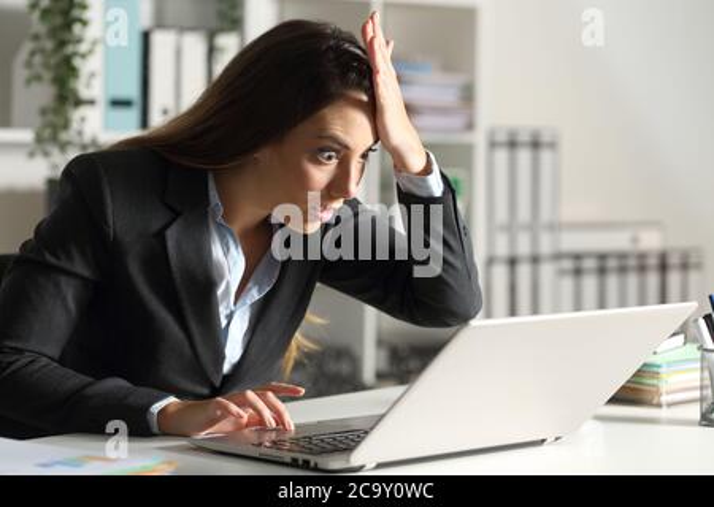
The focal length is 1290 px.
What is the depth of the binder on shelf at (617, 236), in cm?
430.1
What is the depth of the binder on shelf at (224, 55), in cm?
337.5
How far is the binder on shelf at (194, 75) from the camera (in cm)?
332.8
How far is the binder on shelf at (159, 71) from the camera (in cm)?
329.3
